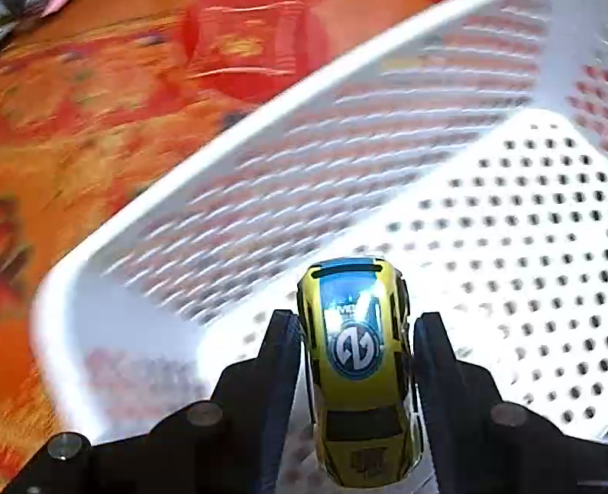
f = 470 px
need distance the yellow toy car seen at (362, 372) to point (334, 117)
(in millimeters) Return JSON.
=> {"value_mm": 115}
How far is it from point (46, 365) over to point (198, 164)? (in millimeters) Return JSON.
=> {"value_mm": 101}
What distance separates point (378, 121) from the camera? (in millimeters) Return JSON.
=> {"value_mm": 211}
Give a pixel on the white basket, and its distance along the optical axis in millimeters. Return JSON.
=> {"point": [522, 44], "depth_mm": 213}
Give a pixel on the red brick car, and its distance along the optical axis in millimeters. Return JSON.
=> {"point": null, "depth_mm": null}
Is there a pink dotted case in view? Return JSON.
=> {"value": false}
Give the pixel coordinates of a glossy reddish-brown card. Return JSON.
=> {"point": null}
